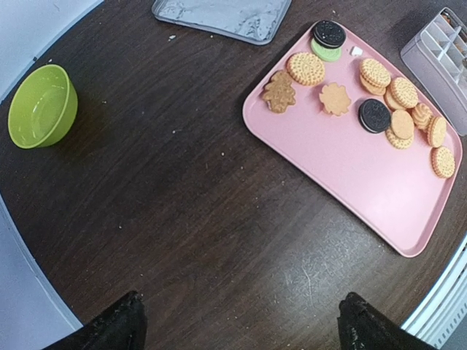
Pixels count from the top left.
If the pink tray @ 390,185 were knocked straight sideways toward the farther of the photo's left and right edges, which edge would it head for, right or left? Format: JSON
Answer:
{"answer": "left"}
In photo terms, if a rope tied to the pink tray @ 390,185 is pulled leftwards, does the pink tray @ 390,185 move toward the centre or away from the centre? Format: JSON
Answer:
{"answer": "toward the centre"}
